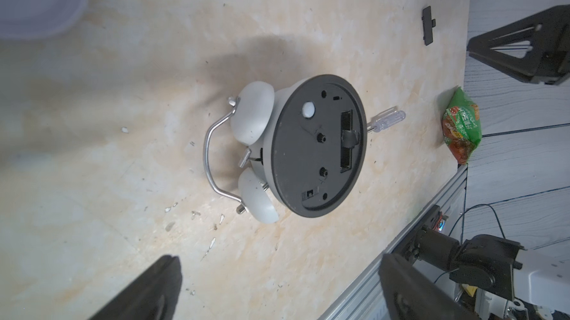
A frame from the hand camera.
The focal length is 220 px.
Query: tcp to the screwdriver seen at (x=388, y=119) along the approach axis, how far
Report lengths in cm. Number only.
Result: 23.2
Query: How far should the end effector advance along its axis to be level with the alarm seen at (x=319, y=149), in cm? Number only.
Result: 9.5
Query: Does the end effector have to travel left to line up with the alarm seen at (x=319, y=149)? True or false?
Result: False.
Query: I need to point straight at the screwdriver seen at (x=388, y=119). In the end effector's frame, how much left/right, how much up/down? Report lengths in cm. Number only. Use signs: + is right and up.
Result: 17.0, -3.3
